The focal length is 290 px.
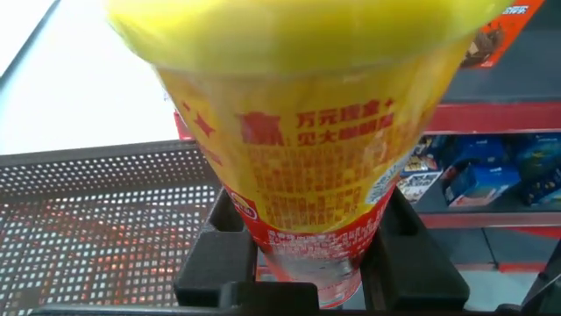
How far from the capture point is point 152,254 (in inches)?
15.59

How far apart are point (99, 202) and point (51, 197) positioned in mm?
69

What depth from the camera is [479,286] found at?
3.275ft

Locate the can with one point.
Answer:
(306, 150)

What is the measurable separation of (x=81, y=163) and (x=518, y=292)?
1264 millimetres

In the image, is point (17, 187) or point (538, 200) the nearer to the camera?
point (17, 187)

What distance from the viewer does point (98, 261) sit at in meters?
0.387

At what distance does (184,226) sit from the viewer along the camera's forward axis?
41.6cm

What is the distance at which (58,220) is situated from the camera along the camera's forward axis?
1.331 ft

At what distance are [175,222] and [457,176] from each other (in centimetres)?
65.4

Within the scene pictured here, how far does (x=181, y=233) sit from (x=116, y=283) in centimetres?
10.2

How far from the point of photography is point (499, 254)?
1018mm

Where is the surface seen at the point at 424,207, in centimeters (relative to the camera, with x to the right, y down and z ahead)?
(36.8, 11.6, 72.3)

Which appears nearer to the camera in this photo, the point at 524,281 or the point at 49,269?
the point at 49,269

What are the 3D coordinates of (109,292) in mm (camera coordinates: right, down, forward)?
(-224, 171, 371)

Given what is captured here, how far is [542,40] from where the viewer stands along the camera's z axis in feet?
1.387

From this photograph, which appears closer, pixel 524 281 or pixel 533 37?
pixel 533 37

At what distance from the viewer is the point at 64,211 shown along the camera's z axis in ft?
1.352
